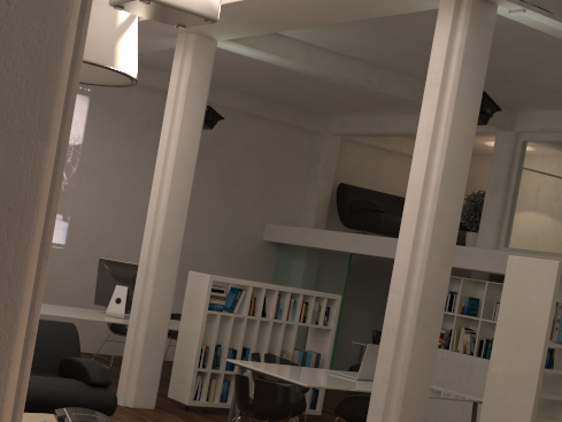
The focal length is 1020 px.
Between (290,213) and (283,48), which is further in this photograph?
(290,213)

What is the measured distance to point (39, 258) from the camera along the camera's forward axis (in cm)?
221

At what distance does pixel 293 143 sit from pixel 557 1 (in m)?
10.9

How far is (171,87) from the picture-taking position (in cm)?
1355

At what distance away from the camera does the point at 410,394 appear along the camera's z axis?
9.56 meters

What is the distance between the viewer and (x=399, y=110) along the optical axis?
19030 millimetres

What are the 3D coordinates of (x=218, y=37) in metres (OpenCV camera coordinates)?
(-0.82, -2.27, 13.48)

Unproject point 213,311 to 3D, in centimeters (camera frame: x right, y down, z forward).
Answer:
(-92, 136, 1382)

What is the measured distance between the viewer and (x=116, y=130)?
18559 mm

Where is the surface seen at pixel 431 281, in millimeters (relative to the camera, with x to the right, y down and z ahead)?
(1387, 655, 9621)

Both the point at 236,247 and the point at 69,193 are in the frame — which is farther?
the point at 236,247

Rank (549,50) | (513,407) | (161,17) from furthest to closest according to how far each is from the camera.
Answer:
(549,50) > (513,407) > (161,17)

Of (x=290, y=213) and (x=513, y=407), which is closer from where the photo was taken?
(x=513, y=407)

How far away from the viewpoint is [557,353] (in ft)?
36.0

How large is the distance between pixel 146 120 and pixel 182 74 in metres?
5.53

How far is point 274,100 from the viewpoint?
20.1 m

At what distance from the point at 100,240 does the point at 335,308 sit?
211 inches

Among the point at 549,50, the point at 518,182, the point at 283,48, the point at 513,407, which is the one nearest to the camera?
the point at 513,407

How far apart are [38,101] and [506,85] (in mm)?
13901

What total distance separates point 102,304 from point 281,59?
487 cm

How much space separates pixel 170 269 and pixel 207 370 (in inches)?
59.8

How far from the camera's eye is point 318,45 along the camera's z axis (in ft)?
47.9

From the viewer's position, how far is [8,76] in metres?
2.07
